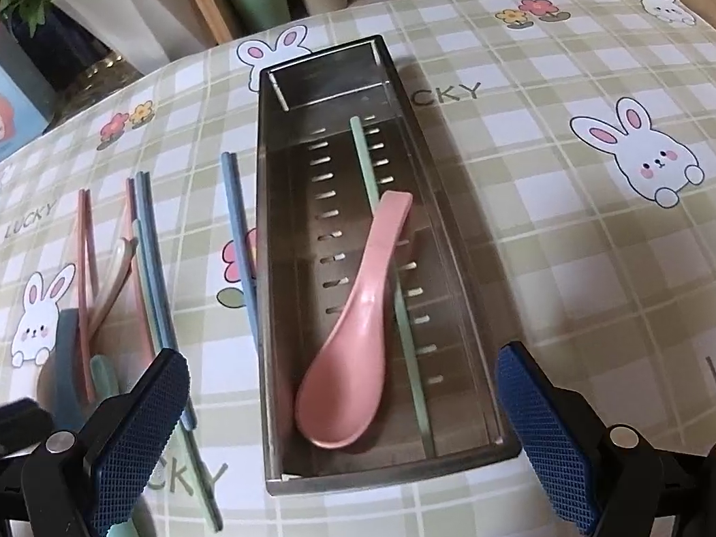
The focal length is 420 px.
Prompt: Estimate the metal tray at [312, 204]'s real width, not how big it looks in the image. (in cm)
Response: Looks like 9.3 cm.

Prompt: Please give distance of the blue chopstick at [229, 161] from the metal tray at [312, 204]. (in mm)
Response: Close to 84 mm.

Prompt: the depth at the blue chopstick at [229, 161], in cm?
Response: 30.2 cm, roughly.

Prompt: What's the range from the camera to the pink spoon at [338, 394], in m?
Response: Depth: 0.178 m.

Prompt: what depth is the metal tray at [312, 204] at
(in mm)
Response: 263 mm or so.

